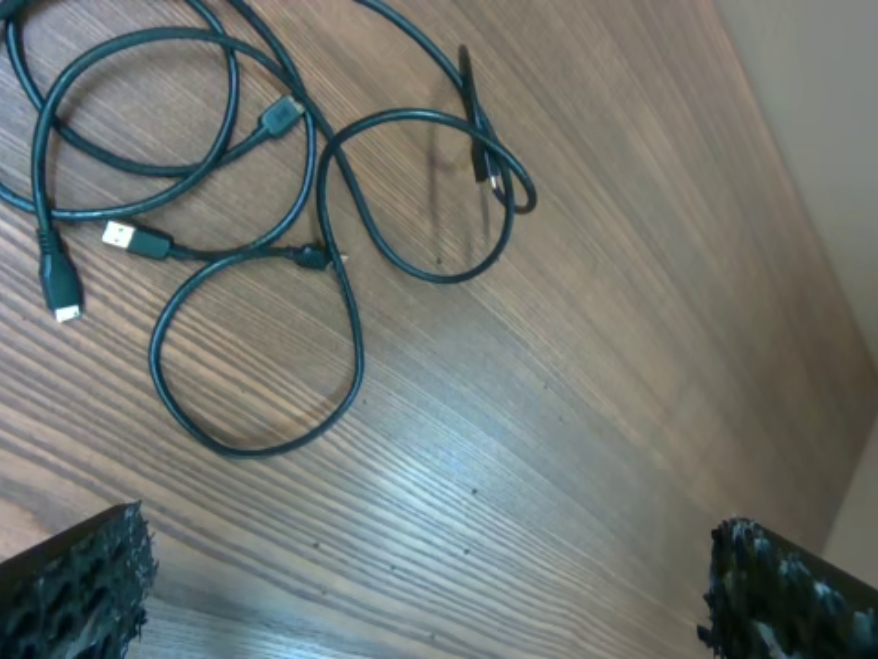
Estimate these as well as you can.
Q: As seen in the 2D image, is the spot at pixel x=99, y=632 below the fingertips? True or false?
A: True
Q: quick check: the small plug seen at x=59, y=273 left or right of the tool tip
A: Left!
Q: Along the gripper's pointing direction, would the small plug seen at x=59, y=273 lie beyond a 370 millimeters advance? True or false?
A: false
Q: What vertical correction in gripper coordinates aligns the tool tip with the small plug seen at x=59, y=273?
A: Down by 25 millimeters
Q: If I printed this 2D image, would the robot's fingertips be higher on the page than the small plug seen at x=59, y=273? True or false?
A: False
